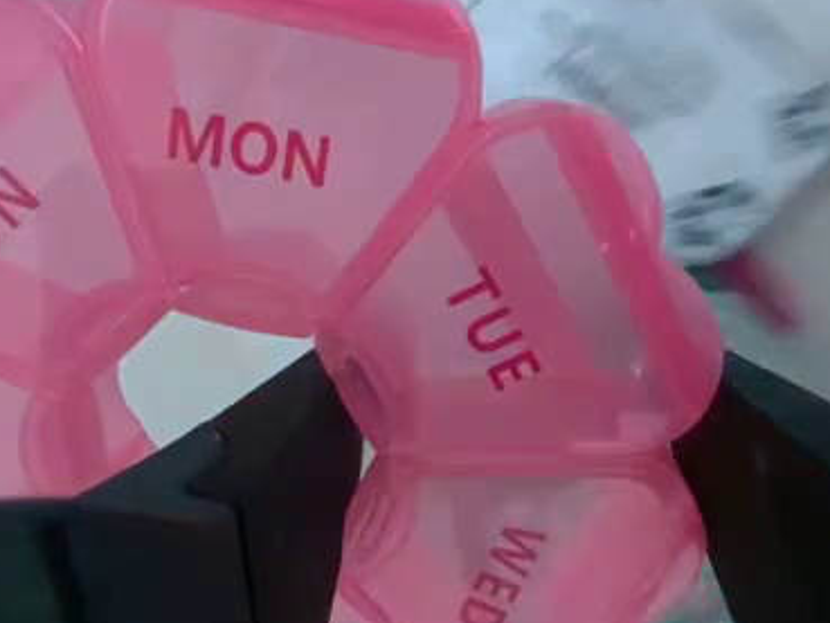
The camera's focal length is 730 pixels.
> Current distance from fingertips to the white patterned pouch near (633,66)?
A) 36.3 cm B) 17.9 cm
B)
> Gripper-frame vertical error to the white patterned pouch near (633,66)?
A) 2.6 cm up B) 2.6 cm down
A)
